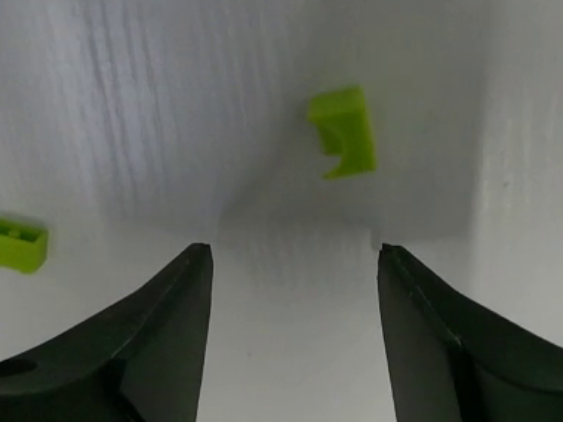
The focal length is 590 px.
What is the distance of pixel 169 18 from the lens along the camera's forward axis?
0.437ft

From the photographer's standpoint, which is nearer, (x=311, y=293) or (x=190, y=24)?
(x=190, y=24)

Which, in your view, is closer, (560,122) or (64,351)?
(64,351)

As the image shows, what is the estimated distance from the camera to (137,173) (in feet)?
0.501

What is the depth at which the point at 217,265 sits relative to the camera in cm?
16.4

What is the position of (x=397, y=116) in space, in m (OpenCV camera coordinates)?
(0.028, -0.023, 0.139)

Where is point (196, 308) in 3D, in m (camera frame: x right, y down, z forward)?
(-0.018, 0.021, 0.129)

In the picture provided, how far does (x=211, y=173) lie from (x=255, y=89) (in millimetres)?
26

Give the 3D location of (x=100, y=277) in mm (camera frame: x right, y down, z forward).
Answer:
(-52, 19, 169)

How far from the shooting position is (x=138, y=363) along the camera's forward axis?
0.084 meters

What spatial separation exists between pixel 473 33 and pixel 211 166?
2.80 inches

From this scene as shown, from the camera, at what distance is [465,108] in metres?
0.137

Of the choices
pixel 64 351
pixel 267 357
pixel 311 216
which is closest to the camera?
pixel 64 351

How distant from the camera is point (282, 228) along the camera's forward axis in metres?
0.157

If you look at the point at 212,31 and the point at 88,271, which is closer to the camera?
the point at 212,31

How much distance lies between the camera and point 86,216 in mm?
160

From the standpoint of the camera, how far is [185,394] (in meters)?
0.118

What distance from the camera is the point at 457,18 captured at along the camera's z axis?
12.7 centimetres

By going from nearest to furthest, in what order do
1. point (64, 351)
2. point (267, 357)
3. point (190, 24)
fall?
1. point (64, 351)
2. point (190, 24)
3. point (267, 357)

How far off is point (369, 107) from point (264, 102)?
0.025 meters

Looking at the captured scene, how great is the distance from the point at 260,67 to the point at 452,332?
0.077m

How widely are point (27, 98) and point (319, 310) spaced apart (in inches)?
3.76
